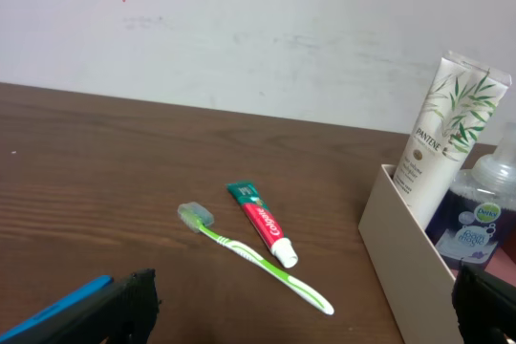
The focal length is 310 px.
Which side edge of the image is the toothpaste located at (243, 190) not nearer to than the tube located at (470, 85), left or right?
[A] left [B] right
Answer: B
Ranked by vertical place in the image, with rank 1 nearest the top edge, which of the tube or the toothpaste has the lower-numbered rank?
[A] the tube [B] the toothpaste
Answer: A
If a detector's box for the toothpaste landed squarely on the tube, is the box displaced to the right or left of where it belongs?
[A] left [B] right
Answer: B
